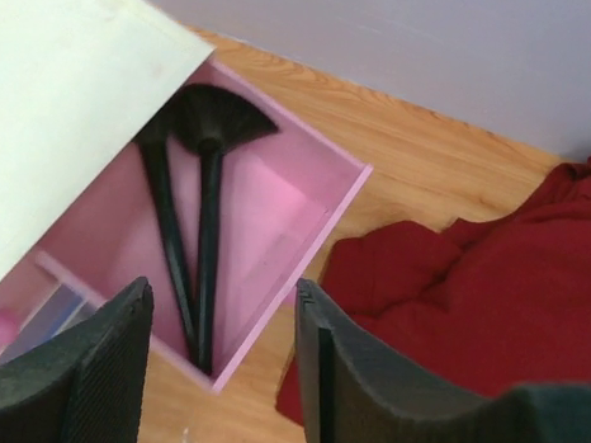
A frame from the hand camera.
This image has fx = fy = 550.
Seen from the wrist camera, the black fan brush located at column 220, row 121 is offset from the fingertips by 1.2 centimeters to the left.
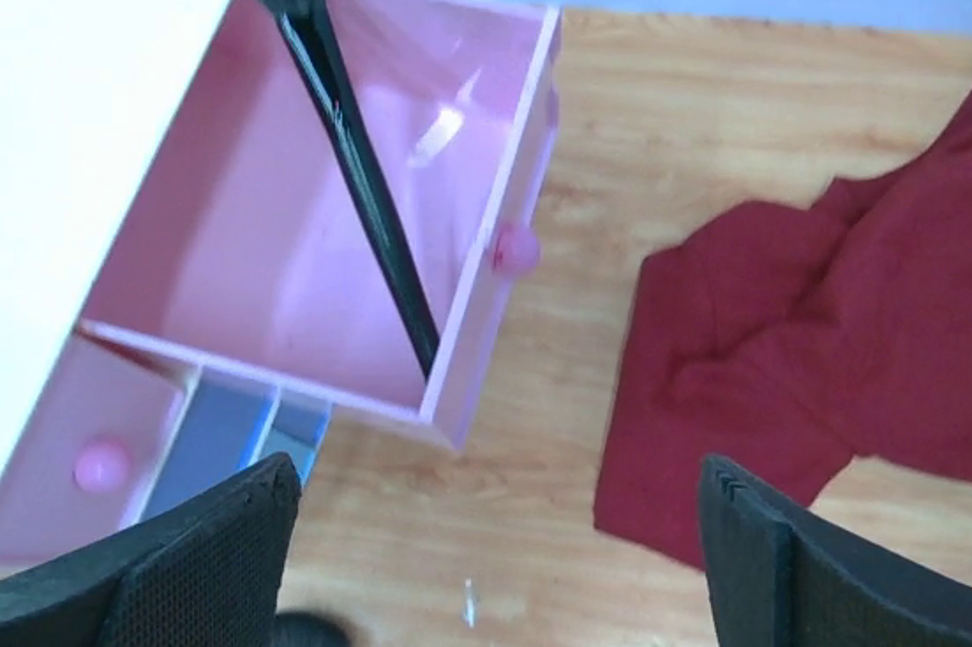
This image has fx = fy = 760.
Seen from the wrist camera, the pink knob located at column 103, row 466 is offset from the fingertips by 14.0 centimeters to the left.
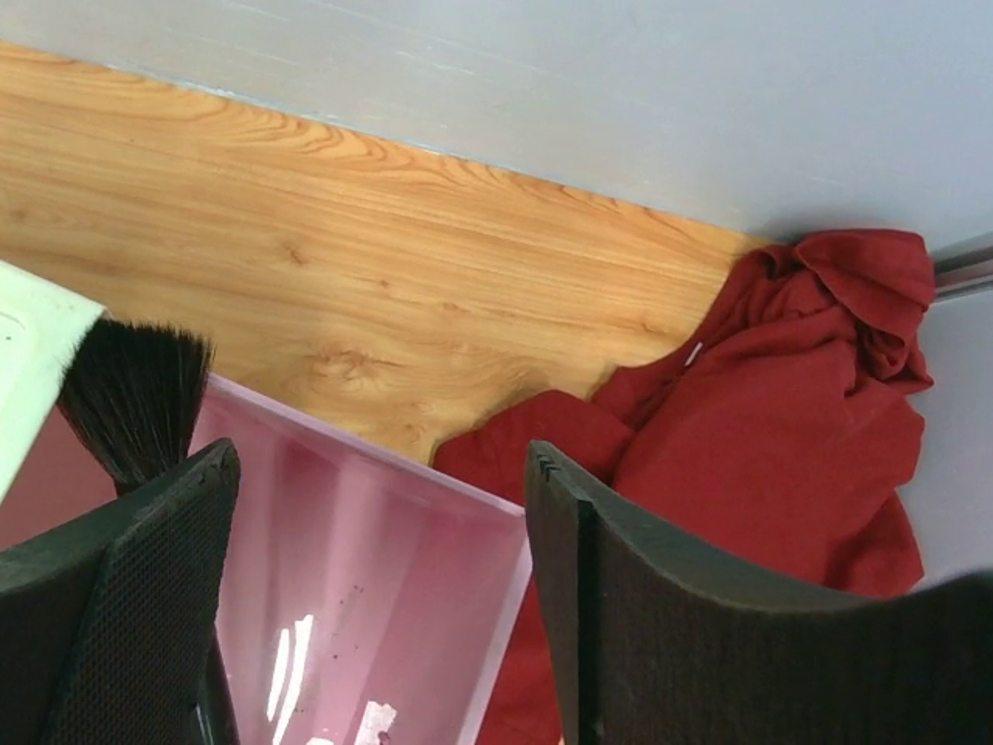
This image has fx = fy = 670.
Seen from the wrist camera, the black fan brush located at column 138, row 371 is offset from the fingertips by 5.1 centimeters to the left.
